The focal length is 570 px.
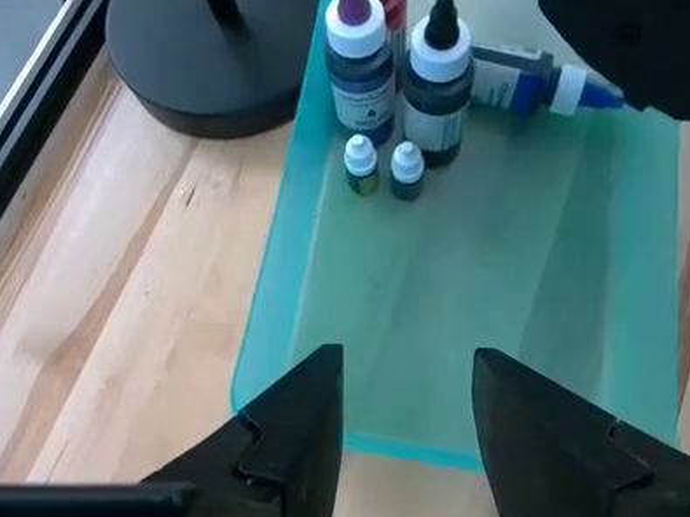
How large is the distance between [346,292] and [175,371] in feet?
0.34

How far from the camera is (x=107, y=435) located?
31.0 cm

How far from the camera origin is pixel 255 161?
356mm

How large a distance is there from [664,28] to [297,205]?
215 millimetres

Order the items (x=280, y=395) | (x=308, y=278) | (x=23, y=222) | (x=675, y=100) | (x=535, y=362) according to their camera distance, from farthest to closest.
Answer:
1. (x=23, y=222)
2. (x=308, y=278)
3. (x=535, y=362)
4. (x=675, y=100)
5. (x=280, y=395)

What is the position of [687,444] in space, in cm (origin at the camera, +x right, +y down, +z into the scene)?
(17.5, 9.5, 27.7)

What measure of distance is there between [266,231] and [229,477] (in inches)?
11.22

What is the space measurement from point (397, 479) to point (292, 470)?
245mm

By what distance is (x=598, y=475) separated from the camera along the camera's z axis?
0.06 meters

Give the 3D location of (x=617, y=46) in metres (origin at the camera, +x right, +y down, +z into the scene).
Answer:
(0.078, -0.061, 0.160)

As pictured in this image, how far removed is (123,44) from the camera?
361 mm

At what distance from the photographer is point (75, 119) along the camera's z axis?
380 mm

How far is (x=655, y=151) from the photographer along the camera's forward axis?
0.33 meters

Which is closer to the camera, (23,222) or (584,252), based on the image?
(584,252)

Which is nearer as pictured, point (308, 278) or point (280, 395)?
point (280, 395)

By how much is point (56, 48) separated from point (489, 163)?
0.953 feet

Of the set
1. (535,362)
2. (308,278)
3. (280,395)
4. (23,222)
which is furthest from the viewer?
(23,222)

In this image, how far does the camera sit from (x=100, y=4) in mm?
386

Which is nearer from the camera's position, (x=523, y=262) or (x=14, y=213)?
(x=523, y=262)

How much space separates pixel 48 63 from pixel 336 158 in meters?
0.20

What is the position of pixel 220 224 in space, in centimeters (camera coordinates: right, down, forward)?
(-7.4, -2.0, 34.4)

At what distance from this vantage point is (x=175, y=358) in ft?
1.05

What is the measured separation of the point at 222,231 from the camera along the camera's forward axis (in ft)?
1.12
